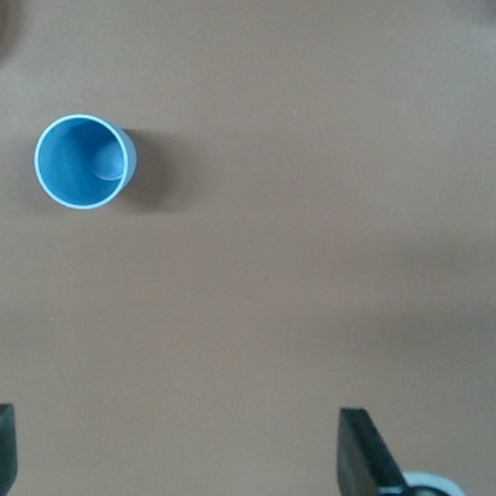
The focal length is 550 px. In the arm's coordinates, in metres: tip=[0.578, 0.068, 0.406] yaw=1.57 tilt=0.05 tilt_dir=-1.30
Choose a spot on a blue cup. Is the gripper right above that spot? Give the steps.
Blue cup: pixel (83, 154)
Where the gripper would land: (221, 228)
Error right in the picture ≈ -0.137 m
Error up in the picture ≈ 0.078 m
Picture right, in the arm's axes = (cos(yaw), sin(yaw)) = (cos(1.57), sin(1.57)) = (0.001, 1.000)
Picture up, in the arm's axes = (-sin(yaw), cos(yaw)) = (-1.000, 0.001)
Move = error right × picture right + error up × picture up = -0.137 × (0.001, 1.000) + 0.078 × (-1.000, 0.001) = (-0.078, -0.137) m
New position = tip + move = (0.578, 0.068) + (-0.078, -0.137) = (0.500, -0.069) m
Distance to move = √((-0.078)² + (-0.137)²) = 0.158 m
Lined up (within 0.02 m)? 0.158 ≥ 0.02, so no
